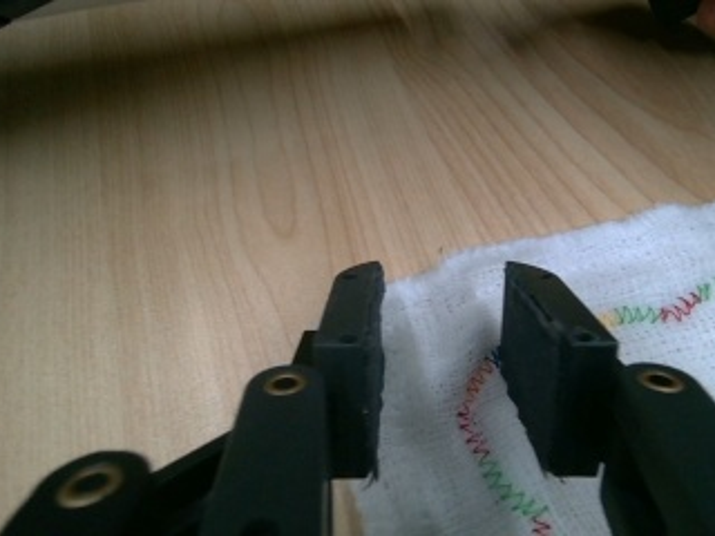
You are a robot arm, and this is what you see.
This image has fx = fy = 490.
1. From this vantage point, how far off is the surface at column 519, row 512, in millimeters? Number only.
95
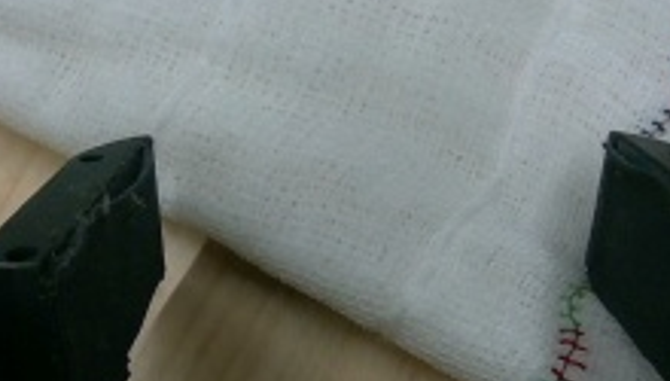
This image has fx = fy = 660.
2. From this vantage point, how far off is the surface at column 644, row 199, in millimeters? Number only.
81
